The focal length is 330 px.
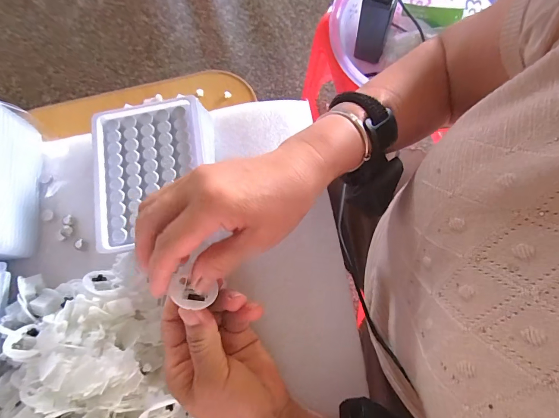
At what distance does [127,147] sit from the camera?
1.012 ft

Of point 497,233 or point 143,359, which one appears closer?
point 497,233

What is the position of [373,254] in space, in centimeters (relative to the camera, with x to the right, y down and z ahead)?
(11.5, 5.6, 39.5)

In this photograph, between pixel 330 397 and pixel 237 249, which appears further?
pixel 330 397

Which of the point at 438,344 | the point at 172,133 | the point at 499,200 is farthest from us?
the point at 172,133

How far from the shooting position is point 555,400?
0.15 metres

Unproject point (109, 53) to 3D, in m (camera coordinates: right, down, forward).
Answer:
(-0.619, -0.570, 1.270)

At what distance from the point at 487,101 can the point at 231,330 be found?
0.835 feet

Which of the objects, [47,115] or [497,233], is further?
[47,115]

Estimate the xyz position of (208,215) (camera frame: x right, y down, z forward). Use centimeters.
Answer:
(-4.1, 0.4, 19.6)

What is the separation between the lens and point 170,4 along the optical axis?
4.339 ft

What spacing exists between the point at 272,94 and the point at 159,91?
82.2cm

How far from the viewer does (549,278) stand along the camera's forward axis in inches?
6.61

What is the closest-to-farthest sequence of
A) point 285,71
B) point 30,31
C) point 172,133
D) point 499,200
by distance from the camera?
point 499,200, point 172,133, point 285,71, point 30,31

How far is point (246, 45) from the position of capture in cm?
124.6

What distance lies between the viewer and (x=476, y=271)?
201 millimetres

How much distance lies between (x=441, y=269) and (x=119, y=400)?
26.3cm

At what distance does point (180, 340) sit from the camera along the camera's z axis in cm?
24.7

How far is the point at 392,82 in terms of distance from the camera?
288 millimetres

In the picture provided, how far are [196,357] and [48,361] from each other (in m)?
0.13

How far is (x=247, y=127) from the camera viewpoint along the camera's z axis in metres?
0.34

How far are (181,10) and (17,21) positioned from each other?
0.65 m

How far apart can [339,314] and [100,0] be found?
1584 millimetres
